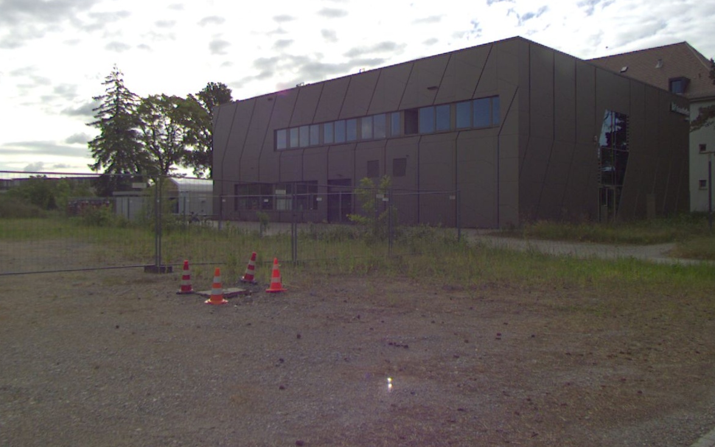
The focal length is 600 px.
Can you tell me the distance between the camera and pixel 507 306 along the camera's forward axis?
30.0 feet

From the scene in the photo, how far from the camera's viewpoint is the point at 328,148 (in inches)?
1676

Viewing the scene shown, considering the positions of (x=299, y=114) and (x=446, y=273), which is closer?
(x=446, y=273)

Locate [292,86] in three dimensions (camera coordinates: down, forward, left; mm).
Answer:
(-9908, 45011, 4953)

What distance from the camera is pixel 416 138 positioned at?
122ft

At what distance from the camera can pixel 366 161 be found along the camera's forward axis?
40024 millimetres

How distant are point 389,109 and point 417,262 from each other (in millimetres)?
25039

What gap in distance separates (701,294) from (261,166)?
39.9 m

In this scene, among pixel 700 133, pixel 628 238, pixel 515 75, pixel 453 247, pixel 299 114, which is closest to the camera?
pixel 453 247

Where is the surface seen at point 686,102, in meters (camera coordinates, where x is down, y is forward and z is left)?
(-9.44, 50.87, -26.33)

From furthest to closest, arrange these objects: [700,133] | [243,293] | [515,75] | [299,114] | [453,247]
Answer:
[700,133] → [299,114] → [515,75] → [453,247] → [243,293]

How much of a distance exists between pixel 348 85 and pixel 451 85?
8420 millimetres

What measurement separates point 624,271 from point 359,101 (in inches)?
1156

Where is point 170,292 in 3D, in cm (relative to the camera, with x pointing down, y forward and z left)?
(107, 953, 302)

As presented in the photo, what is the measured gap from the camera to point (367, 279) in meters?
12.0

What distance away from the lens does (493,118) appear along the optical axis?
3830 cm

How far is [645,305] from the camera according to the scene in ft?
32.3

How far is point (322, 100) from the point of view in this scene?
43.0 m

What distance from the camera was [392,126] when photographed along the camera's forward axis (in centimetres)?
3908

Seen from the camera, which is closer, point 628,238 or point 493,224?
point 628,238

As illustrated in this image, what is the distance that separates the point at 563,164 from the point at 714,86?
3573 cm

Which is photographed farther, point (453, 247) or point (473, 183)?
point (473, 183)

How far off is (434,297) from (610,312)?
8.24ft
